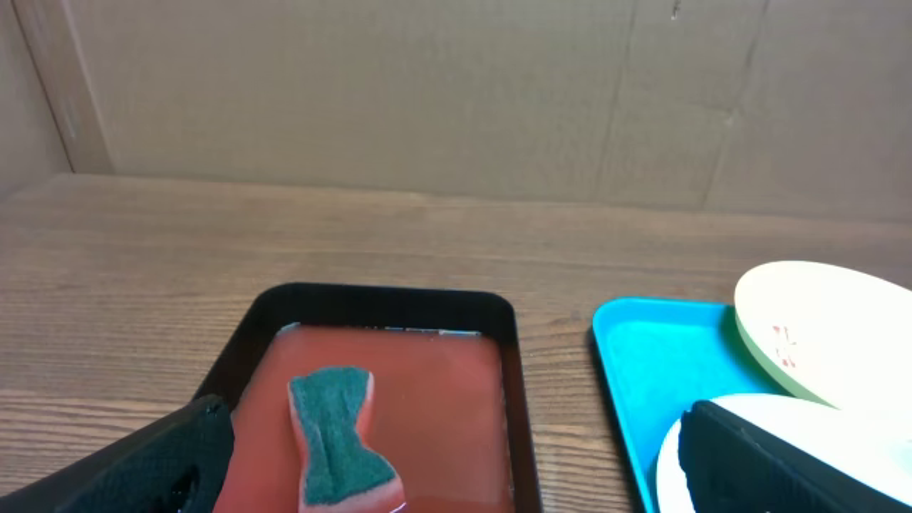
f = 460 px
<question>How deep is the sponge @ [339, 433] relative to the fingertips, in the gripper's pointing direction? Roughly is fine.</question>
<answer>About 11 cm.</answer>
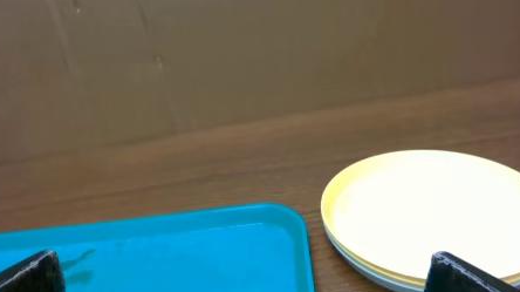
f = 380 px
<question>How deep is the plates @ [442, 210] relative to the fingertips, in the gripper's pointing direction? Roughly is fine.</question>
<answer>About 22 cm.</answer>
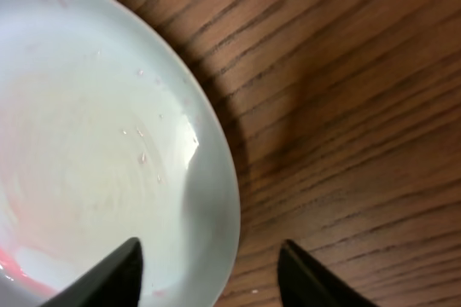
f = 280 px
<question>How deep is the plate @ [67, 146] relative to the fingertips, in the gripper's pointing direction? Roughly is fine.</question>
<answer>About 5 cm.</answer>
